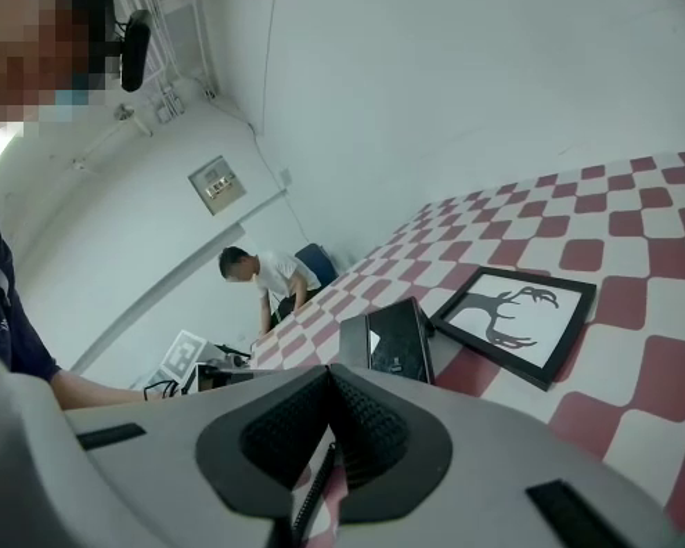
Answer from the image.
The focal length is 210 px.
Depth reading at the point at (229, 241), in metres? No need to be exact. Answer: 2.2 m.
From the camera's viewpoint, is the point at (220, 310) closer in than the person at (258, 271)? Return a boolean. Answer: False
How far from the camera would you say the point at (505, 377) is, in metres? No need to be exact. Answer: 0.2 m.
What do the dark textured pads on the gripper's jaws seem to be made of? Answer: They seem to be made of rubber or a similar soft plastic.
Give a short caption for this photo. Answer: Gripper above a checkered tabletop
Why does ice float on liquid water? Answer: Ice floats because it is less dense than liquid water.
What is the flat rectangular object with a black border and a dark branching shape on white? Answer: It looks like a framed picture.
